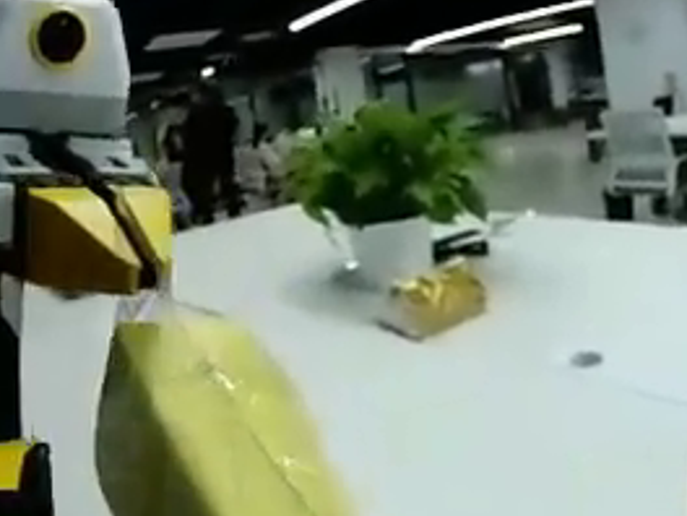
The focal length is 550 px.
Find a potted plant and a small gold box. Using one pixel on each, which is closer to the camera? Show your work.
Potted plant: pixel (391, 170), depth ≈ 91.4 cm
Small gold box: pixel (435, 301), depth ≈ 77.7 cm
Depths: 77.7 < 91.4
Closer: small gold box
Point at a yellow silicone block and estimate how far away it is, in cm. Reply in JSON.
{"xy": [222, 488], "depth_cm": 10.4}
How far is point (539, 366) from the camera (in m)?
0.619
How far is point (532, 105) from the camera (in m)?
5.698
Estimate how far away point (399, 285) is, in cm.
79.6
